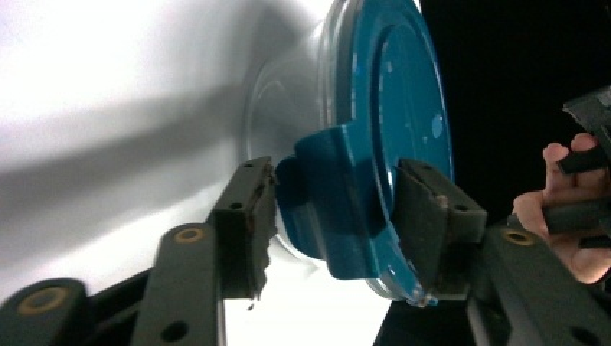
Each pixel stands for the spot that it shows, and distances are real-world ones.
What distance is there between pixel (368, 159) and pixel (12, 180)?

95 millimeters.

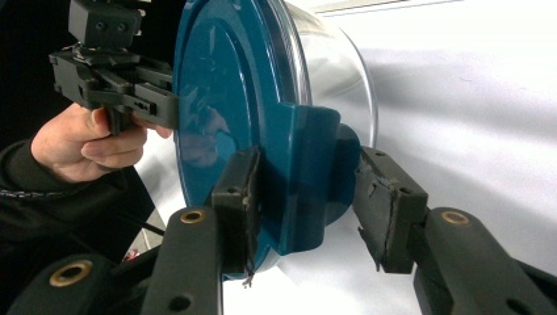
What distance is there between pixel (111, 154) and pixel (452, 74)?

278 millimeters.

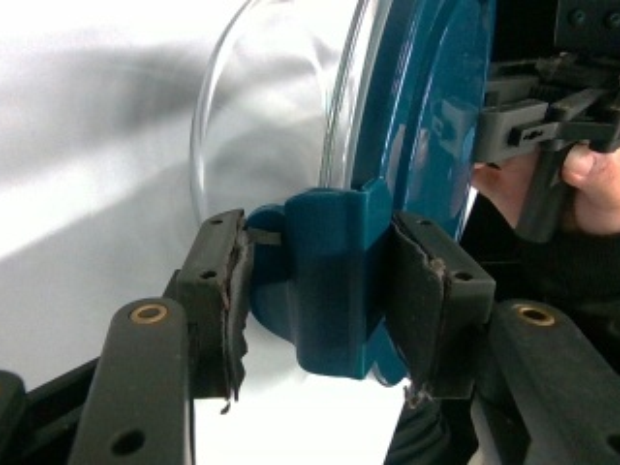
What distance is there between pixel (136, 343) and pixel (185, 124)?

141 millimeters.

